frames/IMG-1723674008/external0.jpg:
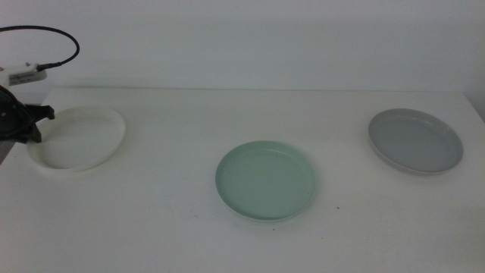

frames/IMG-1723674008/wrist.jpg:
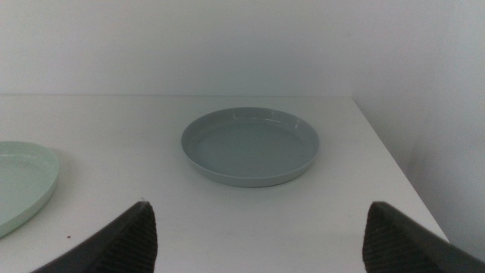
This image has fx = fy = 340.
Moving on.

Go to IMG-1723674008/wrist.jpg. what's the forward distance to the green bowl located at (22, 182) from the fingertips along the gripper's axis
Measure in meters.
0.25 metres.
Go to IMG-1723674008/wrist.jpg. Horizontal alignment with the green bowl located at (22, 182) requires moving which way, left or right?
Left.
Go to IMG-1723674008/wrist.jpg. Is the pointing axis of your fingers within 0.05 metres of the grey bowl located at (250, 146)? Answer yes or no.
No.
